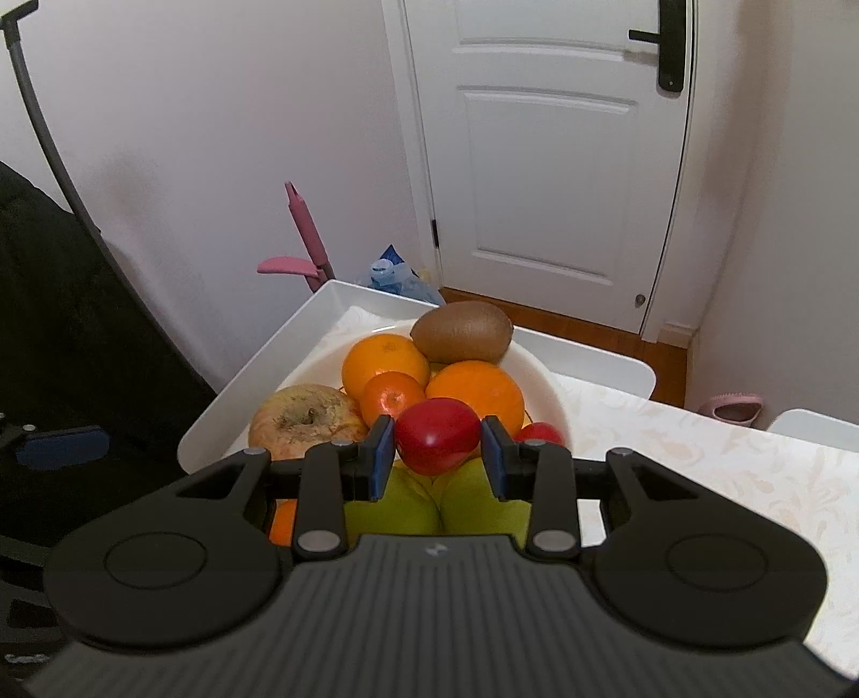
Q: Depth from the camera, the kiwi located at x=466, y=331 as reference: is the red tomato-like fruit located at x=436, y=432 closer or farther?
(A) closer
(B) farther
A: A
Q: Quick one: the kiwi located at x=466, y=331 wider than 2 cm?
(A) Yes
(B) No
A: A
